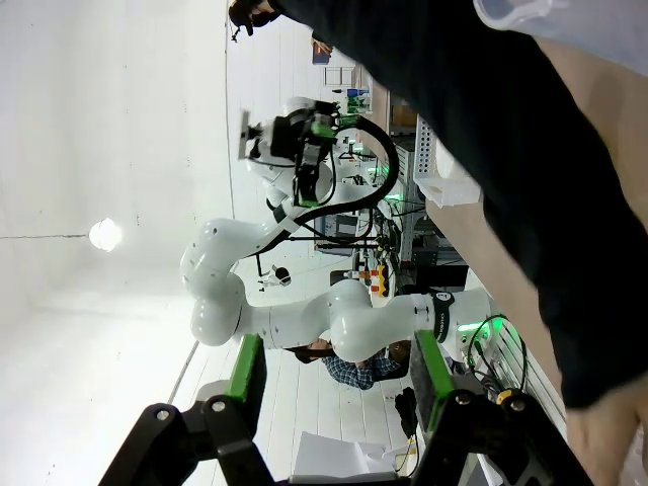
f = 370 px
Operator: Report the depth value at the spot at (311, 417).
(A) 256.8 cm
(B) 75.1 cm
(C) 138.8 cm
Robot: A
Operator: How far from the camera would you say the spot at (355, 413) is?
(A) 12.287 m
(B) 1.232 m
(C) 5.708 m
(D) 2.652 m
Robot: D
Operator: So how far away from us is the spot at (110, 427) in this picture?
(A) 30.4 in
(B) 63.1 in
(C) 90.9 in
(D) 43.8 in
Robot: C
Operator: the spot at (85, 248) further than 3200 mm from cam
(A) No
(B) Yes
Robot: B
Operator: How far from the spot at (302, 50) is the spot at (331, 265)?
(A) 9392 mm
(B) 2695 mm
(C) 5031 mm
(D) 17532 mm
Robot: B
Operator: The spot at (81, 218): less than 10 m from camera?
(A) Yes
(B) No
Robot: A
